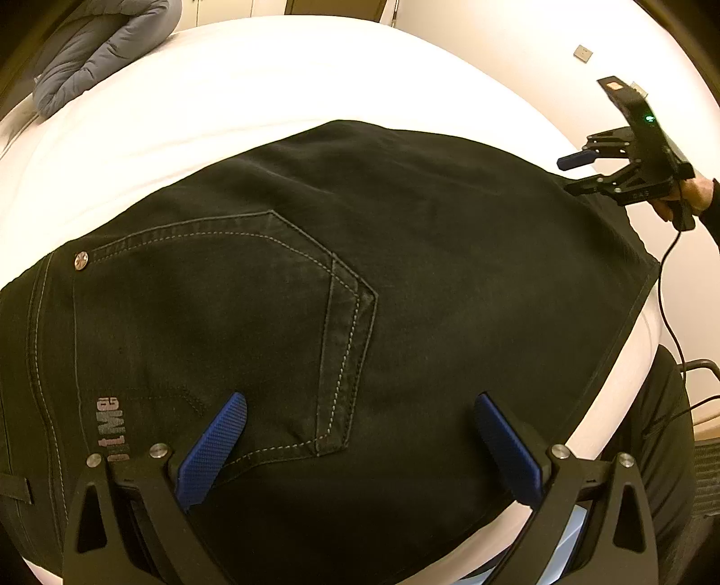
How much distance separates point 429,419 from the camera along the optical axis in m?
0.122

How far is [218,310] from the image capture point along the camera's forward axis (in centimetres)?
11.9

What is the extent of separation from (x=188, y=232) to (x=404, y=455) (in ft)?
0.522

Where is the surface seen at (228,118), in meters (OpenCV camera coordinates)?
(-0.129, -0.185, 0.200)

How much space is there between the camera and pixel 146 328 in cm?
10.8

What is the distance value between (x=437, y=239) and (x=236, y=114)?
232 millimetres

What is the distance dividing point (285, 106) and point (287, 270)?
8.33 inches

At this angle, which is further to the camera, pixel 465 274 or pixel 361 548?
pixel 465 274

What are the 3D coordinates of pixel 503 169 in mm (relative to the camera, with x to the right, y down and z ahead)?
(125, -123, 199)

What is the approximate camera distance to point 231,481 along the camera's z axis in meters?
0.095

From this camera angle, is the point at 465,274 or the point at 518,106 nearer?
the point at 465,274

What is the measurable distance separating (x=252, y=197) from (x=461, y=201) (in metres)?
0.137

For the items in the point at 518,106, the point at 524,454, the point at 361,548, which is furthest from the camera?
the point at 518,106

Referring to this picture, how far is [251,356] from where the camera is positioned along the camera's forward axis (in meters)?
0.118

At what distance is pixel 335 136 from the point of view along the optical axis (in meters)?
0.174

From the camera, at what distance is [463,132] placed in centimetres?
26.1

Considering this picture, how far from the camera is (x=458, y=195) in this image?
6.93 inches

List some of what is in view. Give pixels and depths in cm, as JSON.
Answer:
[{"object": "white bed", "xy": [279, 76], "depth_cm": 25.6}, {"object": "black pants", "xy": [405, 251], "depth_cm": 15.1}]
